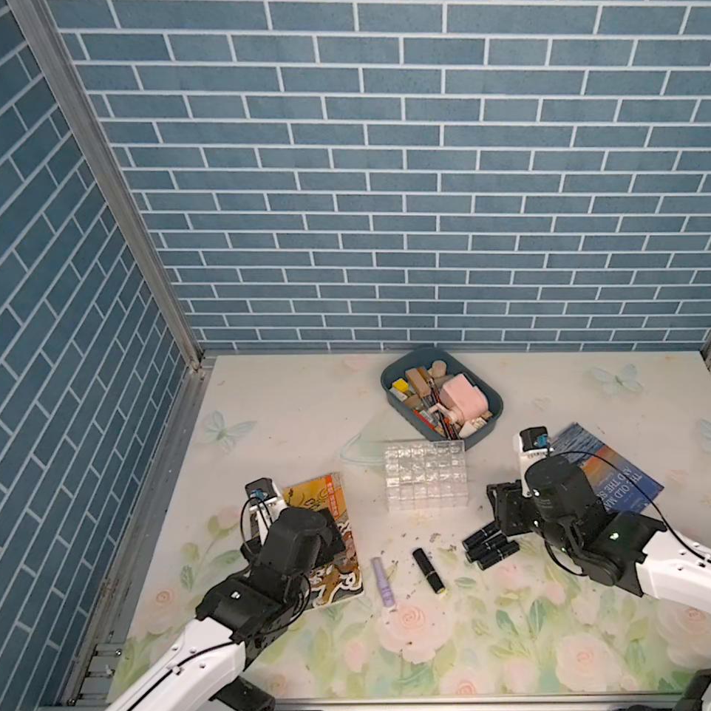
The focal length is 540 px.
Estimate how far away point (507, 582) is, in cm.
90.0
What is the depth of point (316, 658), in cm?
82.7
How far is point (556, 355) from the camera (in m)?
1.262
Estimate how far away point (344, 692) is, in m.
0.794
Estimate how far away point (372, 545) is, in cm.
93.9
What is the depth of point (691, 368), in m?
1.223
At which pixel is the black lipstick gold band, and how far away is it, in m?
(436, 582), 0.893 m
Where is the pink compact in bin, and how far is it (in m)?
(458, 394), 1.068 m
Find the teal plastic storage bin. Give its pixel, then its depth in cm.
(434, 391), 111.8 cm
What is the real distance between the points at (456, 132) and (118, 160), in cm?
57.4
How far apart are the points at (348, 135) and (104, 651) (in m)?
0.910
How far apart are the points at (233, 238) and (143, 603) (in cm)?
66.7
